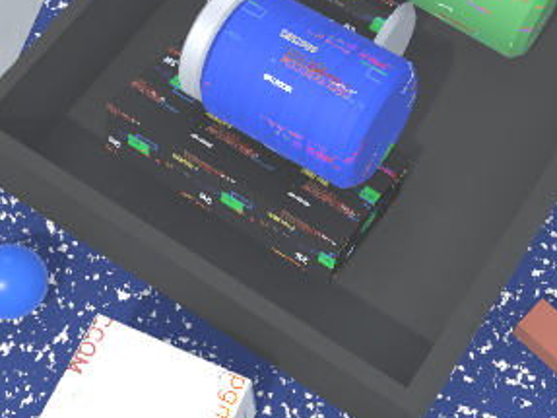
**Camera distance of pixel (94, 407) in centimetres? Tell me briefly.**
Estimated at 60.8 centimetres.

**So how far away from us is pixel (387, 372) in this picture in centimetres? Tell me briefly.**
It's 67.4 centimetres away.

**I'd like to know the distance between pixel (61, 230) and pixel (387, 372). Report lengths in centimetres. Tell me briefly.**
~21.5 centimetres

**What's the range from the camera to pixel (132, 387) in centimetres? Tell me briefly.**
61.2 centimetres from the camera.

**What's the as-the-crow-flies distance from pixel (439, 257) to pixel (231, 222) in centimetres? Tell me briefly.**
Best guess: 12.6 centimetres.

